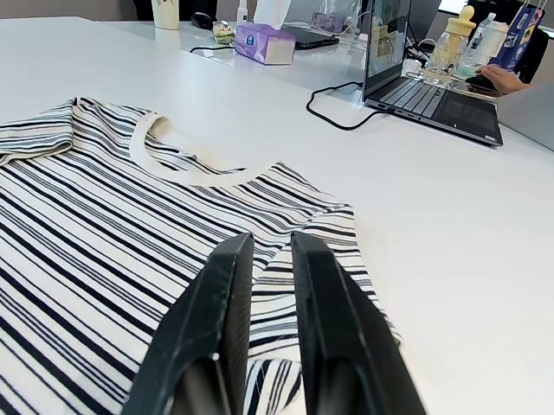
**How wide does the hand have to open to take the tissue box near (268, 45)?
a. 48mm b. 91mm**
b

**real length of the tissue box near (268, 45)?
a. 90mm b. 236mm c. 146mm**
c

**How far apart are the tissue box near (268, 45) and the laptop near (418, 101) in real space, point to point?
a. 916mm b. 359mm c. 225mm d. 574mm**
b

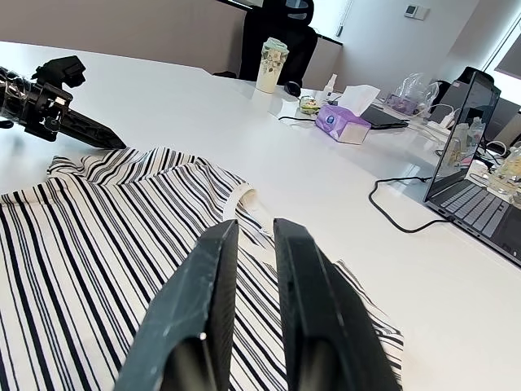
**How far apart are the laptop near (485, 216) and the tissue box near (337, 121) in real space, point to point?
a. 3126mm b. 1584mm c. 802mm d. 406mm**
d

